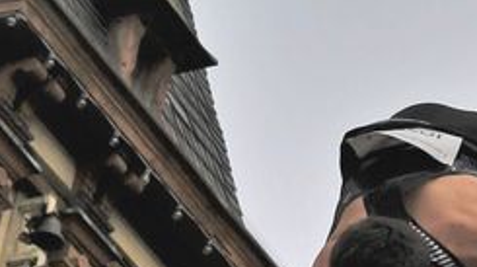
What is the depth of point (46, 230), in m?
23.148
